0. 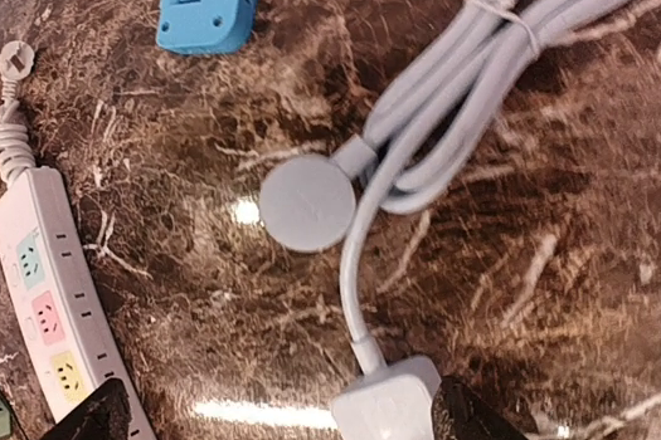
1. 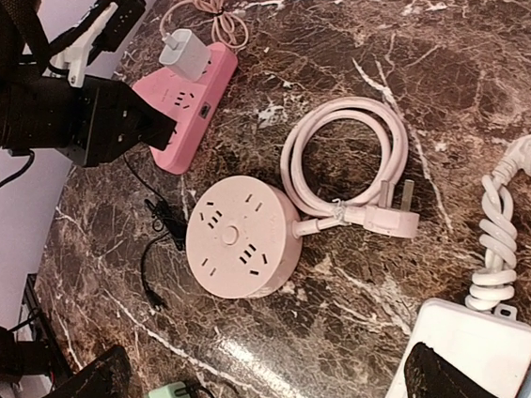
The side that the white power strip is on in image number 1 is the right.
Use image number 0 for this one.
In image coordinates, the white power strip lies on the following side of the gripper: left.
